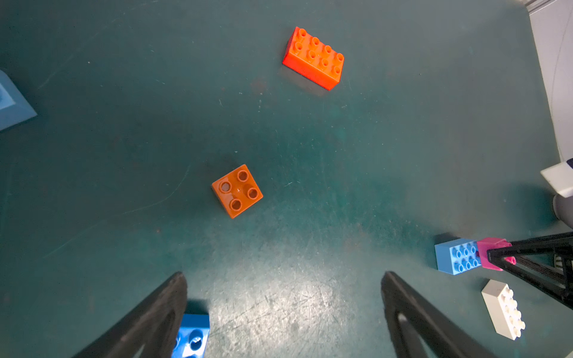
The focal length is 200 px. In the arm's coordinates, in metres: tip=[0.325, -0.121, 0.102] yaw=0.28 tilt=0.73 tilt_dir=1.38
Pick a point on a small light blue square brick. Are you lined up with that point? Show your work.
Small light blue square brick: pixel (456, 252)
Where the gripper would land if lowered vertically: (246, 252)
Offset right in the picture ≈ 0.256 m
Offset up in the picture ≈ -0.015 m
Picture right, in the arm's axes = (cos(yaw), sin(yaw)) = (cos(0.28), sin(0.28)) = (0.961, 0.276)
Picture up, in the arm's axes = (-sin(yaw), cos(yaw)) = (-0.276, 0.961)
Move = offset right × picture right + offset up × picture up = 0.256 × (0.961, 0.276) + (-0.015) × (-0.276, 0.961) = (0.250, 0.056) m
New position = tip + move = (0.325, -0.121) + (0.250, 0.056) = (0.575, -0.065) m
Length of the move = √(0.250² + 0.056²) = 0.256 m
Lined up (within 0.02 m)? 0.256 ≥ 0.02, so no
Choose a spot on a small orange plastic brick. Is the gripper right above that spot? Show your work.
Small orange plastic brick: pixel (311, 57)
Where the gripper would land if lowered vertically: (246, 252)
Offset right in the picture ≈ 0.057 m
Offset up in the picture ≈ 0.179 m
Picture right, in the arm's axes = (cos(yaw), sin(yaw)) = (cos(0.28), sin(0.28)) = (0.961, 0.276)
Picture up, in the arm's axes = (-sin(yaw), cos(yaw)) = (-0.276, 0.961)
Move = offset right × picture right + offset up × picture up = 0.057 × (0.961, 0.276) + 0.179 × (-0.276, 0.961) = (0.005, 0.188) m
New position = tip + move = (0.325, -0.121) + (0.005, 0.188) = (0.330, 0.067) m
Length of the move = √(0.005² + 0.188²) = 0.188 m
Lined up (within 0.02 m)? 0.188 ≥ 0.02, so no
